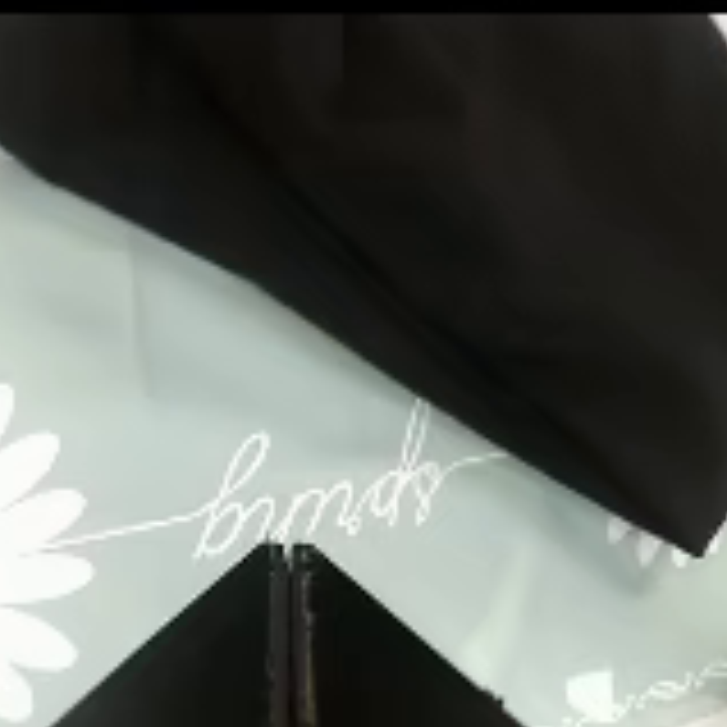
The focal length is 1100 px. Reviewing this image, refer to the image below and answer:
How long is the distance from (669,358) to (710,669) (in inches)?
5.52

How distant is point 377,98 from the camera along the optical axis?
14.09 inches

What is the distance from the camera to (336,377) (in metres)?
0.363

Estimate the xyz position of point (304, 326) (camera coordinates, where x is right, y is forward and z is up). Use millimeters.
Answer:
(-19, 356, 12)

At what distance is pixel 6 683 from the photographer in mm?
303

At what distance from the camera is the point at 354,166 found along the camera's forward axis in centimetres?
35.4

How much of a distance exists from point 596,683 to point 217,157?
0.253 m

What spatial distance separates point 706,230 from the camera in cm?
45.1

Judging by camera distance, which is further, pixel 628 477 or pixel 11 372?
pixel 628 477

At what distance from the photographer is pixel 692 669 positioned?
1.520ft

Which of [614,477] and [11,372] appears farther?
[614,477]

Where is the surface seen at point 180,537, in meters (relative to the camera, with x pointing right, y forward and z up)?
(-0.056, 0.333, -0.053)

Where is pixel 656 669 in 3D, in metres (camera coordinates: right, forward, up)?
(0.120, 0.451, -0.126)

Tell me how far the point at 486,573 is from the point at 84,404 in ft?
0.541

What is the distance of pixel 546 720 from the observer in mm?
419

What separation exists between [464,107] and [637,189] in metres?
0.091

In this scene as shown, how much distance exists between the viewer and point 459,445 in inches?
15.42

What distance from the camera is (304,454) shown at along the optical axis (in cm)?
35.6

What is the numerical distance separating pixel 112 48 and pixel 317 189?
0.252ft

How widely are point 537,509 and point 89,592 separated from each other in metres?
0.175
